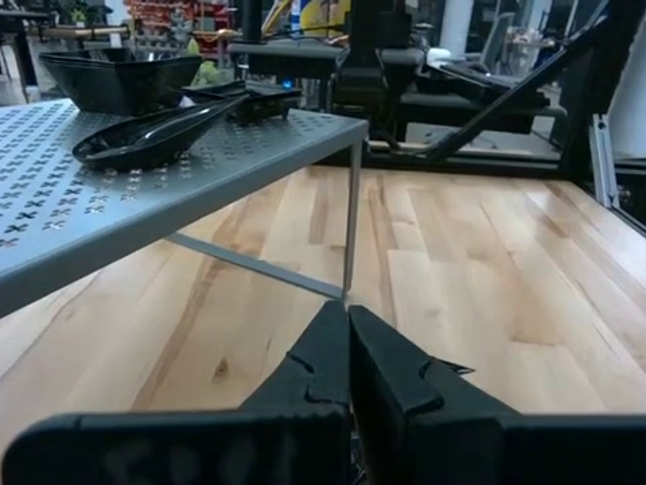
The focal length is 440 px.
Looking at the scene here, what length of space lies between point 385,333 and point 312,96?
1.038 meters

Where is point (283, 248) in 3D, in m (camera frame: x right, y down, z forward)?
(-0.044, 0.007, 0.477)

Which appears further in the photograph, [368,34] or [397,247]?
[368,34]

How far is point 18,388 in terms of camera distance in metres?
0.287

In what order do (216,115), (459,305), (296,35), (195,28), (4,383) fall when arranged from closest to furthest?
1. (216,115)
2. (4,383)
3. (459,305)
4. (296,35)
5. (195,28)

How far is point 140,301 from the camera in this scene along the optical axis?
0.383 metres

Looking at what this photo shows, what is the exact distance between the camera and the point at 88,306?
0.371 meters

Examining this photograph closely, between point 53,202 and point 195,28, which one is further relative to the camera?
point 195,28

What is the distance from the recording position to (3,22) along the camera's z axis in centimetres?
275.7

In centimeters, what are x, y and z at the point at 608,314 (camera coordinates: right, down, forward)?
(25.7, 6.5, 39.4)

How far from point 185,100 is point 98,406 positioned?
0.756 ft

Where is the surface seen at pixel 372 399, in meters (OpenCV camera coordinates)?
(0.009, 0.028, 0.078)

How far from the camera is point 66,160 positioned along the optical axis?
216 millimetres

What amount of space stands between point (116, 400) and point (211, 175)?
0.176 m

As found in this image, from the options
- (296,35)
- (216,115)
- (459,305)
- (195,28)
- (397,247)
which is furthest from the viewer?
(195,28)

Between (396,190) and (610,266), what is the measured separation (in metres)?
0.277

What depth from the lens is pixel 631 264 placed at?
474 mm

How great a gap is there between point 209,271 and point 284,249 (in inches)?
3.37

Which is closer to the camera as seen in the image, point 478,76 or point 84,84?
point 84,84

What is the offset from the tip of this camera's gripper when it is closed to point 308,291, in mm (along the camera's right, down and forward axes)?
(-21, 26, 300)

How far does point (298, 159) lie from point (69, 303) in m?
0.258

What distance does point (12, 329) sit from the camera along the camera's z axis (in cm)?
33.8

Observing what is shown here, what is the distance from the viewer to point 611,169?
62.7 cm

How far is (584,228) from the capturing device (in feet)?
1.798

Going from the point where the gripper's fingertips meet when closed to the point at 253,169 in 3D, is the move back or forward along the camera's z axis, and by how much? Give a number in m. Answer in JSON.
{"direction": "forward", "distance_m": 0.115}

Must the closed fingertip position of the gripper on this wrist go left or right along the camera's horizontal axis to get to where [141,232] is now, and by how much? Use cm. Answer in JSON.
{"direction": "left", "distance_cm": 7.7}

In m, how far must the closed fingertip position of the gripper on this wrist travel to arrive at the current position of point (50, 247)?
0.102
